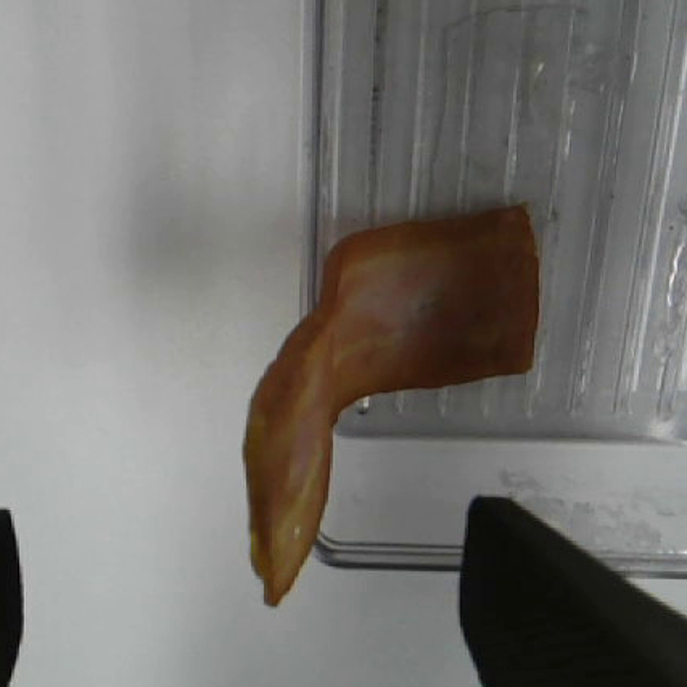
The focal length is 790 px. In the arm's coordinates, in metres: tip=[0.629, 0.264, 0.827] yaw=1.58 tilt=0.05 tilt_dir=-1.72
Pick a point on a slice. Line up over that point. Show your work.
Slice: pixel (428, 304)
Spot straight below the gripper: (236, 530)
Error right in the picture ≈ 0.044 m
Error up in the picture ≈ 0.016 m
Picture right, in the arm's axes = (cos(yaw), sin(yaw)) = (cos(1.58), sin(1.58)) = (-0.009, 1.000)
Picture up, in the arm's axes = (-sin(yaw), cos(yaw)) = (-1.000, -0.009)
Move = error right × picture right + error up × picture up = 0.044 × (-0.009, 1.000) + 0.016 × (-1.000, -0.009) = (-0.016, 0.044) m
Goal = tip + move = (0.629, 0.264) + (-0.016, 0.044) = (0.613, 0.308) m
Distance to move = √((-0.016)² + 0.044²) = 0.047 m
Lined up before moving (within 0.02 m)? 0.047 ≥ 0.02, so no
